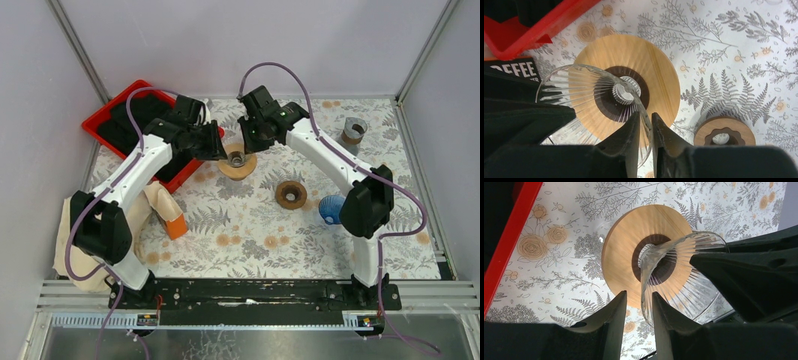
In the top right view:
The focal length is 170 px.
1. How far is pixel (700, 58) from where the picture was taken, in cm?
29.0 cm
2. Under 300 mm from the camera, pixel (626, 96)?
yes
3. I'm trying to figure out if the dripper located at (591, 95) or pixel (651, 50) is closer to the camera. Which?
pixel (651, 50)
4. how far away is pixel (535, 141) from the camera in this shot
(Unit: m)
0.135 m
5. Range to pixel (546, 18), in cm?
25.0 cm
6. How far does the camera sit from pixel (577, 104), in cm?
18.2 cm
